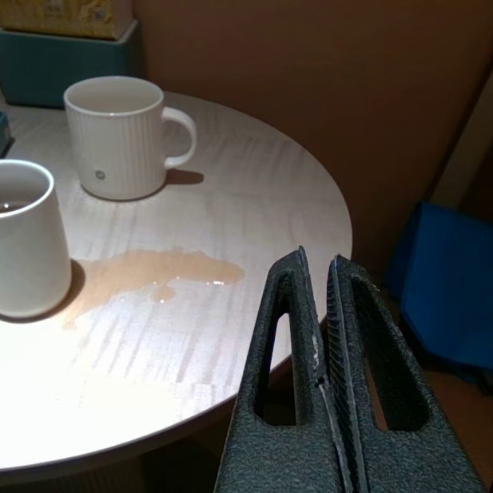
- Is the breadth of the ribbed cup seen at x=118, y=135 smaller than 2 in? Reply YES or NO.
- NO
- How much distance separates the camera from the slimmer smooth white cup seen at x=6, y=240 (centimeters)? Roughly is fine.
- 34 cm
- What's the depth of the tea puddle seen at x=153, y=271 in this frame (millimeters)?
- 453 mm
